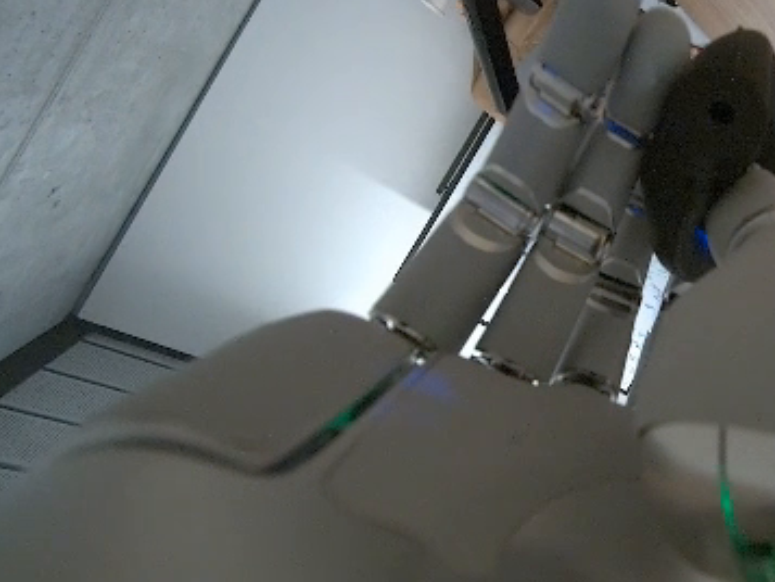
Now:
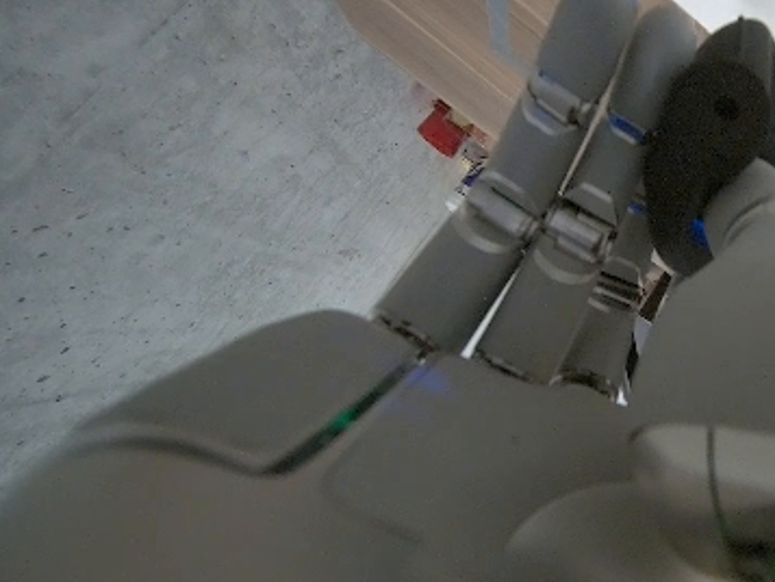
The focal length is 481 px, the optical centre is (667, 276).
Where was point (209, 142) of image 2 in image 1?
out of view
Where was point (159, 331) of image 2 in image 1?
out of view
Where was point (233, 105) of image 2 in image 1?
out of view
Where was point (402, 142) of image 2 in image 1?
out of view
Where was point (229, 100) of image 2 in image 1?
out of view
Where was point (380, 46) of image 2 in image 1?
out of view
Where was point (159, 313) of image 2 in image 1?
out of view
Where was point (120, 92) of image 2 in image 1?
out of view
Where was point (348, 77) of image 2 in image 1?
out of view
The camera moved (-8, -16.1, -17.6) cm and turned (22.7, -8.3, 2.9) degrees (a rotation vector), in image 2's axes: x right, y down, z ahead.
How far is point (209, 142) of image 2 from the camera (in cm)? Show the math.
In image 1: out of view, so can't triangulate
Depth ≈ 52.3 cm
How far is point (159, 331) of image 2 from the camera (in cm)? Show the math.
In image 1: out of view, so can't triangulate
Depth ≈ 63.4 cm
